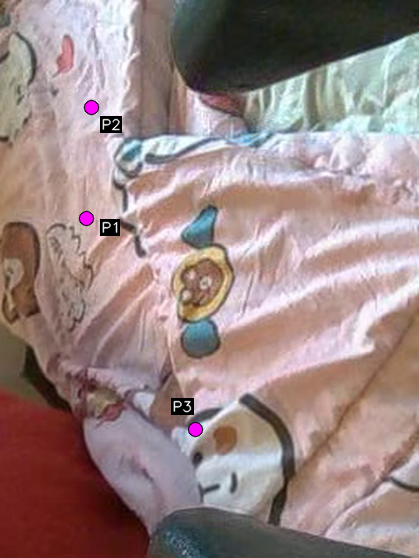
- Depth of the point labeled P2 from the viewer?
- 87.8 cm
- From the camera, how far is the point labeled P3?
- 55.0 cm
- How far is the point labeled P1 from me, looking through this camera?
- 85.1 cm
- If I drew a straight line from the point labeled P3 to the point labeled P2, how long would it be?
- 50.3 cm
